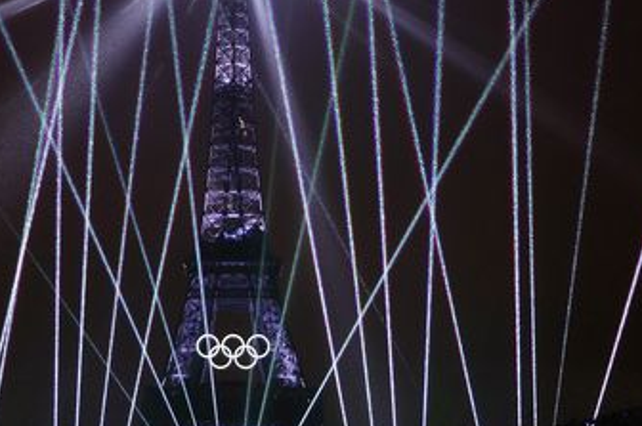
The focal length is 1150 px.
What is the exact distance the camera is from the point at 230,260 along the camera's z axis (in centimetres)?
5800

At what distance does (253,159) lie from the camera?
203 feet

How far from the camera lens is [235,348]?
5586 centimetres

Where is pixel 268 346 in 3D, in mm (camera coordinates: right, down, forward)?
(-2594, 6475, 56177)

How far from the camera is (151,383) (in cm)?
5616

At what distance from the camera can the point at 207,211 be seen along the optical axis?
59521 millimetres

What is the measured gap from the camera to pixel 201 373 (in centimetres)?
5630

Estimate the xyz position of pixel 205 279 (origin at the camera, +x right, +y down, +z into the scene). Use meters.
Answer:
(-5.83, 3.38, 57.74)

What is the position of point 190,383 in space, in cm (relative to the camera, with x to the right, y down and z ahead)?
(-635, 820, 5575)

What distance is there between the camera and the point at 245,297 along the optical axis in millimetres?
58942

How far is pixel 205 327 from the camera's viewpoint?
2208 inches

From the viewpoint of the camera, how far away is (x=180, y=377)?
55.6m
